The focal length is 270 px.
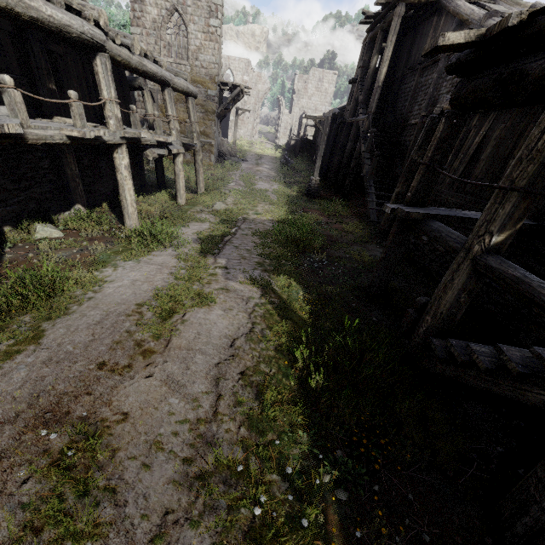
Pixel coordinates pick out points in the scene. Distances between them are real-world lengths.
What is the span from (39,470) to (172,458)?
115cm

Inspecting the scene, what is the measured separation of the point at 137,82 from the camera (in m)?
12.9

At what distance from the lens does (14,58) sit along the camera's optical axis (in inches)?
271

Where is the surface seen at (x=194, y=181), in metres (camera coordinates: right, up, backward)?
(-5.02, 5.84, -17.55)

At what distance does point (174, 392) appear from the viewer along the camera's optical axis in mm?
3381

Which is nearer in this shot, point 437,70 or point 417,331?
point 417,331

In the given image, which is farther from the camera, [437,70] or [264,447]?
[437,70]

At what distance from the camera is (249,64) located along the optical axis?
40.0 meters

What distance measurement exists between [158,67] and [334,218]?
9.38 m

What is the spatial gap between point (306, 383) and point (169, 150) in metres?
10.1

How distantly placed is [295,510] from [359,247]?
29.3 feet

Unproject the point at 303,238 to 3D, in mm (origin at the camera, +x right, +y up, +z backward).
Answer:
(1047, 1162, -9180)

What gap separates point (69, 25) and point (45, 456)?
822 centimetres

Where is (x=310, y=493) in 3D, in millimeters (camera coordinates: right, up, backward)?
(384, -2241, -2764)

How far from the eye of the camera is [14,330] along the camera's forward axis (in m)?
3.89

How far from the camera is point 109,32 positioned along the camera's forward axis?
7707mm

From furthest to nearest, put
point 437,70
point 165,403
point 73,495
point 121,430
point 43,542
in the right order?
point 437,70
point 165,403
point 121,430
point 73,495
point 43,542

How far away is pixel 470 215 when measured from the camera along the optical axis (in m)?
5.13

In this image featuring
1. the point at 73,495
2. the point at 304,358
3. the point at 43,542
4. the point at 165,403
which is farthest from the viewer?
the point at 304,358

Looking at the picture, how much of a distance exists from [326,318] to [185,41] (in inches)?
1155

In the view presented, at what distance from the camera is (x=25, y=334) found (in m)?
3.79

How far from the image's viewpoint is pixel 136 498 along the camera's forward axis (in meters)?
2.40

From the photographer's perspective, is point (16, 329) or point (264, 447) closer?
point (264, 447)
